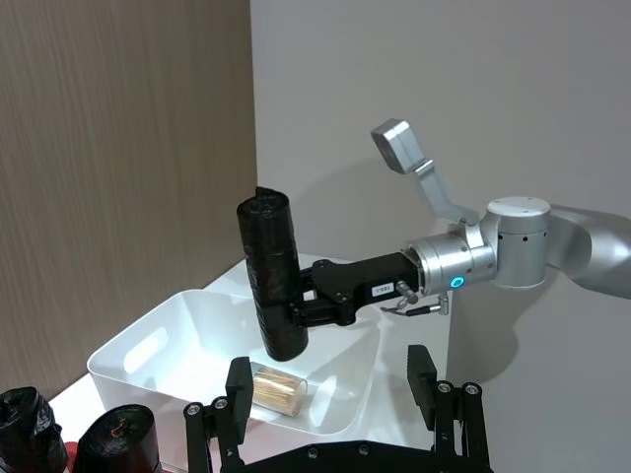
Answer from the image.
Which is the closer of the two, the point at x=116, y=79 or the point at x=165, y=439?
the point at x=165, y=439
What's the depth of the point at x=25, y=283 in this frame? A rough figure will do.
~47 cm
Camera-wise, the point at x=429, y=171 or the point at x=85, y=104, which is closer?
the point at x=429, y=171
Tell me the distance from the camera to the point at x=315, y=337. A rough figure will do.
~52 cm
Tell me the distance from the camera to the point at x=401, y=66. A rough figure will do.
~77 cm
